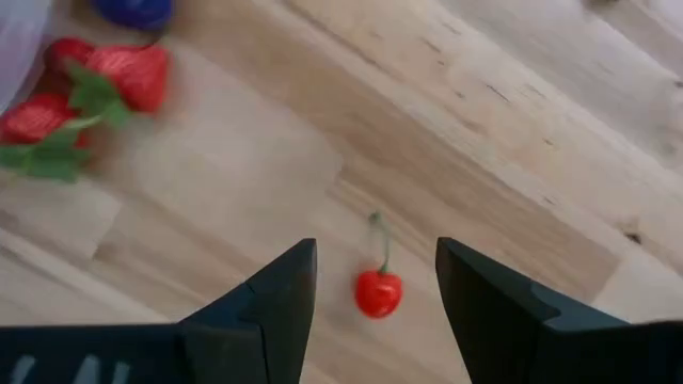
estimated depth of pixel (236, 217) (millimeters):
188
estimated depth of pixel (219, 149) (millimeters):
184
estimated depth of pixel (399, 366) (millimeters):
201
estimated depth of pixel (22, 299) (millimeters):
185
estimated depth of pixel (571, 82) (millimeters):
192
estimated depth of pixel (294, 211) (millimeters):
190
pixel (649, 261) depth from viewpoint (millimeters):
202
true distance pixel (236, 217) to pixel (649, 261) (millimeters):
239
